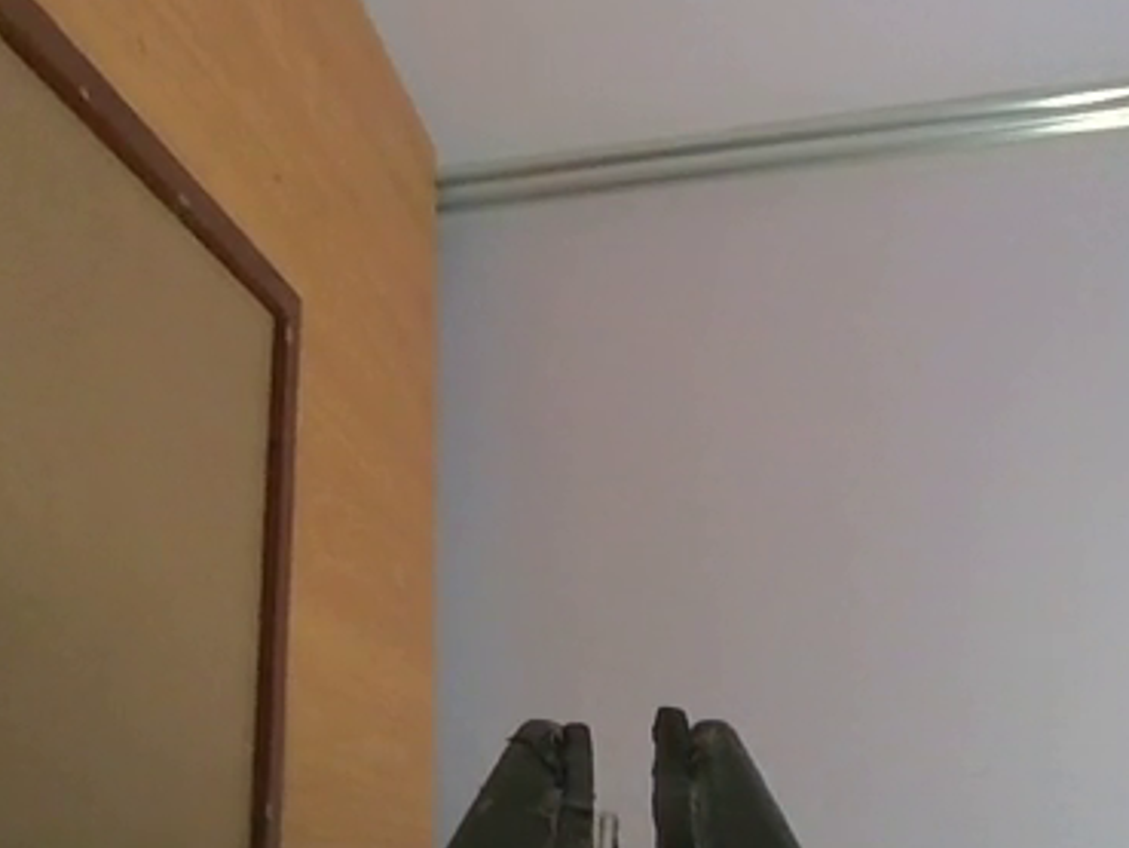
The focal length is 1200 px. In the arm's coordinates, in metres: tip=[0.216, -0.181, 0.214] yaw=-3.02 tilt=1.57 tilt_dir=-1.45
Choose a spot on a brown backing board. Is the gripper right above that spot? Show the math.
Brown backing board: pixel (71, 71)
Where the gripper would land: left of the image
Gap right in the image ≈ -0.015 m (measured parallel to the ground, though from here the point appears right of the landing spot)
Gap up in the image ≈ 0.326 m
Image right, in the arm's axes = (cos(yaw), sin(yaw)) = (cos(-3.02), sin(-3.02)) = (-0.993, -0.121)
Image up, in the arm's axes = (-sin(yaw), cos(yaw)) = (0.121, -0.993)
Move = gap right * image right + gap up * image up = -0.015 * (-0.993, -0.121) + 0.326 * (0.121, -0.993) = (0.054, -0.322) m
Goal = tip + move = (0.216, -0.181) + (0.054, -0.322) = (0.270, -0.503) m
Distance to move = sqrt(0.054^2 + (-0.322)^2) = 0.326 m
Lined up (within 0.02 m)? 0.326 >= 0.02, so no
